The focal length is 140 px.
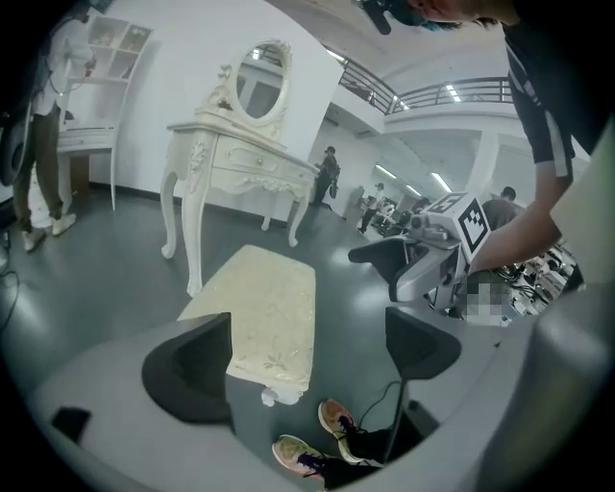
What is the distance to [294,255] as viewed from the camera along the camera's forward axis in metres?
1.191

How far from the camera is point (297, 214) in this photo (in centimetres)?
112.4

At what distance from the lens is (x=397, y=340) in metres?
0.065

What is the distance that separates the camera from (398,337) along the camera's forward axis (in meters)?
0.064

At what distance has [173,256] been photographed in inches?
25.85
